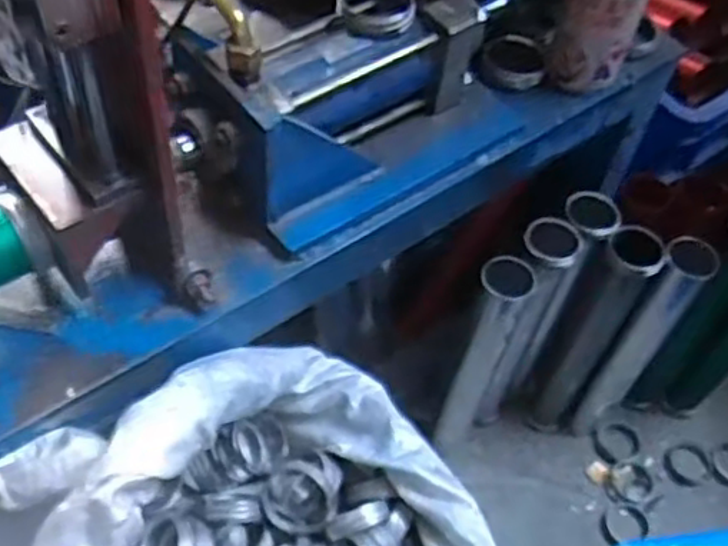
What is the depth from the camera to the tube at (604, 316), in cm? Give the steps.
Opposite edges: (651, 232), (530, 420)
Actual span parallel to the image plane ≈ 26.1 cm
Apparent span = √((651 - 530)² + (420 - 232)²) = 224 px
Focal length ≈ 810 px
Depth = focal length × actual span / apparent span = 810 × 26.1 / 224 = 94.4 cm
